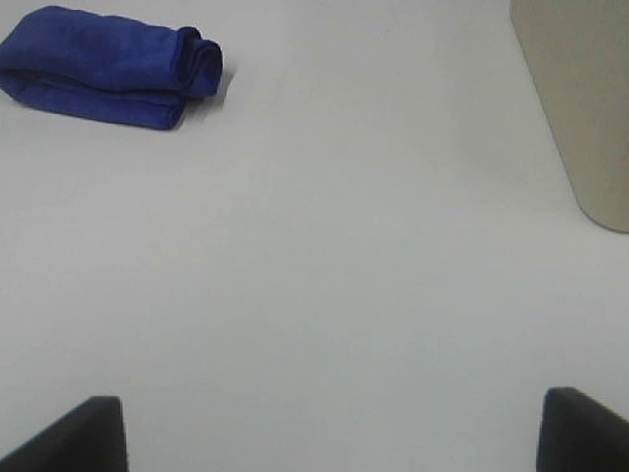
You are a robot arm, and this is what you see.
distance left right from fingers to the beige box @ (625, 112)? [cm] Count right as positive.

18.4

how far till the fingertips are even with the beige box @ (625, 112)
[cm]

28.1

